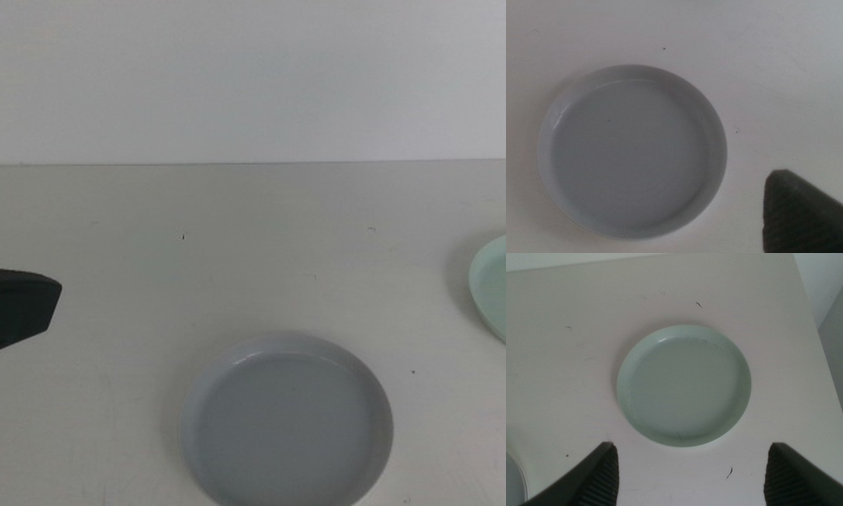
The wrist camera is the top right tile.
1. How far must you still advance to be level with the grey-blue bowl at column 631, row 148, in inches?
Approximately 13.3 inches.
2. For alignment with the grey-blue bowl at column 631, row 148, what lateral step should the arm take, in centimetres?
About 2.2 centimetres right.
